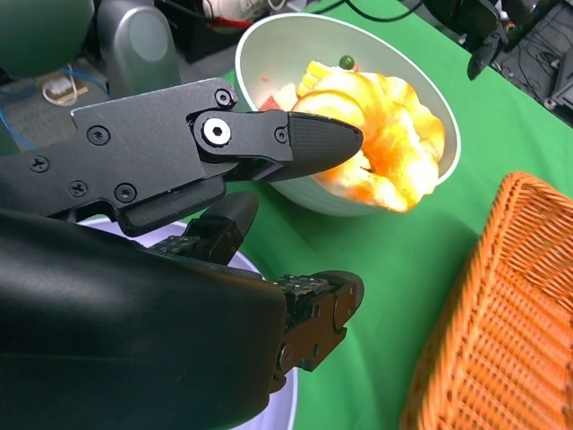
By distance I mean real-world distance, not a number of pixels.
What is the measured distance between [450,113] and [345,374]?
0.778 feet

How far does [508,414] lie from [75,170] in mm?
339

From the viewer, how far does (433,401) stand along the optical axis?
184 millimetres

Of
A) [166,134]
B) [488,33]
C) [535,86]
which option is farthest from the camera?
[535,86]

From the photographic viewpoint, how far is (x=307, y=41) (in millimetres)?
326

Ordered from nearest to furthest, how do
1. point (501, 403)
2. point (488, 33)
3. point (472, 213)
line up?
point (501, 403), point (488, 33), point (472, 213)

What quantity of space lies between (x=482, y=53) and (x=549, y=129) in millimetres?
364

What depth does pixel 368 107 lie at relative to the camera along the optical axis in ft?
0.71

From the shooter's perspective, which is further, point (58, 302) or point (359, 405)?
point (359, 405)

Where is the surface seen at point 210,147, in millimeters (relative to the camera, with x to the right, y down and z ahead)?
(-25, -21, 108)

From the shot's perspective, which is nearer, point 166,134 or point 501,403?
point 166,134

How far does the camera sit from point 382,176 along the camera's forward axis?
21.9cm

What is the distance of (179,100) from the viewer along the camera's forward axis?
0.10m

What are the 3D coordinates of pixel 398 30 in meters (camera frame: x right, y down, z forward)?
(0.186, -0.316, 0.595)

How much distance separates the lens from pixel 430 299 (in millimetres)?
321

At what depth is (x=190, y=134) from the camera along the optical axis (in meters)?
0.11

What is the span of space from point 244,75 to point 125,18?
0.22 metres

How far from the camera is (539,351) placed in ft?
1.05

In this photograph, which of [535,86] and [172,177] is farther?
[535,86]

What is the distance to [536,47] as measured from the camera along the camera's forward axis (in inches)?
93.92

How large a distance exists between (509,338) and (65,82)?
1.30 m

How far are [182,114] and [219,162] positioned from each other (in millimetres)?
19

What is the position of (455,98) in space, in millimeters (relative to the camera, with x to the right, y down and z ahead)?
(257, -180, 540)
